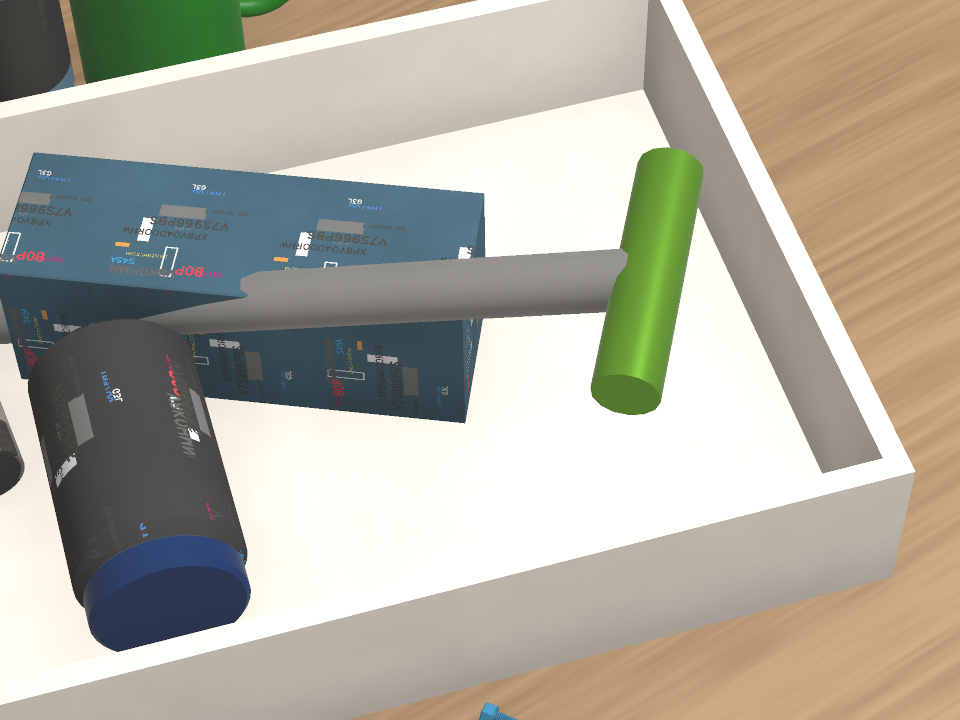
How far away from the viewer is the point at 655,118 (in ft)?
3.81

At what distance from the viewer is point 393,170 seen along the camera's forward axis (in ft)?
3.75

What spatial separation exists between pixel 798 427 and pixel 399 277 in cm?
19.4

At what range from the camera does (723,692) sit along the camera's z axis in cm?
97.4

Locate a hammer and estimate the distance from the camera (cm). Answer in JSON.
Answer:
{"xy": [507, 289], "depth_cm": 95.9}

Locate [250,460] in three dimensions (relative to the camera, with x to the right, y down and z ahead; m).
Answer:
(-0.098, 0.043, 1.043)

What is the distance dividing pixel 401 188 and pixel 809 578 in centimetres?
23.7

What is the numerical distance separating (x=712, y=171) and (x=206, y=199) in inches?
8.92

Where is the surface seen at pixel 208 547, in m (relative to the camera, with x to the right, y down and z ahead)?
(-0.105, 0.072, 0.943)

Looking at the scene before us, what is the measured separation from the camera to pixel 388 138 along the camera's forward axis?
1150mm

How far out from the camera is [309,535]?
1.02 meters

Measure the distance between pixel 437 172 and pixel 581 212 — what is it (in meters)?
0.07

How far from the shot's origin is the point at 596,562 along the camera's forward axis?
931 mm

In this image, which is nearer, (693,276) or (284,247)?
(284,247)

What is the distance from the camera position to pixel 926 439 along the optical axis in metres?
1.05

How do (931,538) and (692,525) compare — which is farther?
(931,538)

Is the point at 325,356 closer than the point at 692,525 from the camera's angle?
No

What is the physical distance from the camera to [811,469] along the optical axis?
40.81 inches
